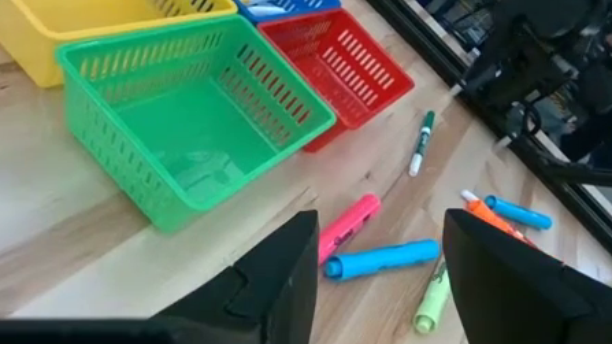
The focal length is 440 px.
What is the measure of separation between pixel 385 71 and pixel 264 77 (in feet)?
0.53

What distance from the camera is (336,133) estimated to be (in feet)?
1.17

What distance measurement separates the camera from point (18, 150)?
25.2 cm

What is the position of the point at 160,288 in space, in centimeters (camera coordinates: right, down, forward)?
(-7.8, 6.3, 25.0)

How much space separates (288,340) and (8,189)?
0.724 ft

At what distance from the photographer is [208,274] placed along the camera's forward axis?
271mm

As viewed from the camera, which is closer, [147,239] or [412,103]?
[147,239]

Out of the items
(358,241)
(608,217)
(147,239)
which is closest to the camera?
(147,239)

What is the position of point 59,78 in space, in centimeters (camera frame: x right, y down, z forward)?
(-14.7, -5.6, 27.5)

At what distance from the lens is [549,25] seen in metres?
0.37

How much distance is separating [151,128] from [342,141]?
18.1cm

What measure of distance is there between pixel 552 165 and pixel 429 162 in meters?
0.28

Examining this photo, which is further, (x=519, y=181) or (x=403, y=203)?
(x=519, y=181)

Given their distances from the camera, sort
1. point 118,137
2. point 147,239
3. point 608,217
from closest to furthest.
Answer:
1. point 118,137
2. point 147,239
3. point 608,217

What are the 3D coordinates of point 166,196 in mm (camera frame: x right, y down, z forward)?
(-70, 12, 234)

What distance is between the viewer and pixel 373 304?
0.33 meters

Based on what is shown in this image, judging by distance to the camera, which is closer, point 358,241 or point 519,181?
point 358,241

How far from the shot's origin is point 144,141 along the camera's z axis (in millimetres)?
298

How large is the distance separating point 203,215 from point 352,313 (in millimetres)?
122

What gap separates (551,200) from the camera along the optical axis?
623mm

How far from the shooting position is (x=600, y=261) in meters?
0.60

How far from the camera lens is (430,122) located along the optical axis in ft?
1.74

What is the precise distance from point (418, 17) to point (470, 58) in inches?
4.86
